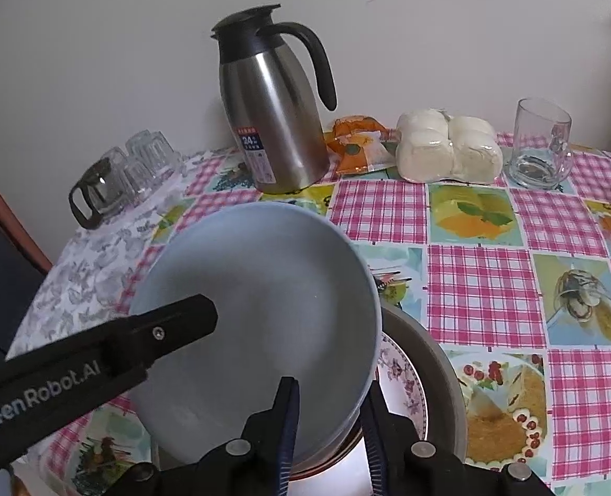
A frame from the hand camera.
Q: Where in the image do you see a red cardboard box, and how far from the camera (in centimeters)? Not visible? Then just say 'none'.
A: none
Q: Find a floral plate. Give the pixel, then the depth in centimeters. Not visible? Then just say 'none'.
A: (402, 384), 20.6 cm
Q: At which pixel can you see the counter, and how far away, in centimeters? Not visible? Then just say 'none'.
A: (596, 300), 23.9 cm
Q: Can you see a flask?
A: yes
